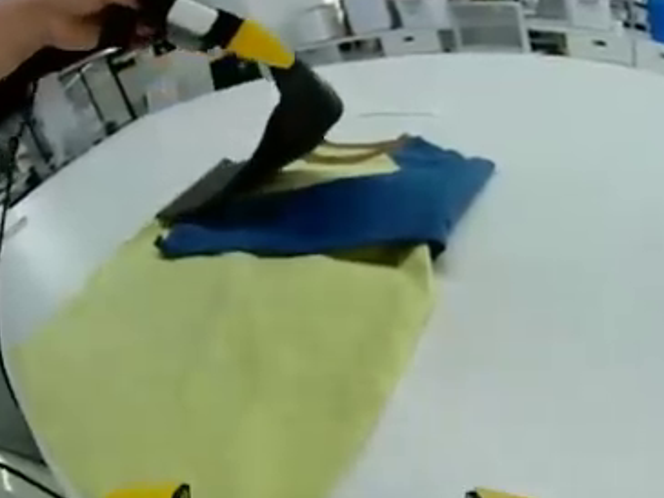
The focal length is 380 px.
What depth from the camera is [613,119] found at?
380 mm

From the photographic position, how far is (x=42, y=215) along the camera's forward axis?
784 mm

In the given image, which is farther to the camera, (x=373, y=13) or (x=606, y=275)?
(x=373, y=13)

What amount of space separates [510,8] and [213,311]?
7.555ft

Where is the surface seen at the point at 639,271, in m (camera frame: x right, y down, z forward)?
(0.186, 0.005, 0.180)

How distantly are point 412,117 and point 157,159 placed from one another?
0.530 m

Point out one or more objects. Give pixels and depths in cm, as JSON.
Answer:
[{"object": "dark sleeve", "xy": [299, 119], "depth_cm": 29.0}]

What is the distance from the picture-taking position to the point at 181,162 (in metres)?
0.633

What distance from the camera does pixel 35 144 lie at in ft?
12.895

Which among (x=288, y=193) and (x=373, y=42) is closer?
(x=288, y=193)

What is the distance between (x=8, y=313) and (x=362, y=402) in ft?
1.629

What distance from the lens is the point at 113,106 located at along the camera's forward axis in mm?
4484

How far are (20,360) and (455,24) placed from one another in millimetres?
2483

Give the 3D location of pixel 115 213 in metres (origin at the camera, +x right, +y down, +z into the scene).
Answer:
(-0.329, -0.065, 0.526)

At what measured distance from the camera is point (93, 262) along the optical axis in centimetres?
39.8

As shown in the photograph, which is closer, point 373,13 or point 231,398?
point 231,398

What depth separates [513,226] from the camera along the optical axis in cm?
24.6

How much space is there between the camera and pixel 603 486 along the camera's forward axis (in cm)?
9.9
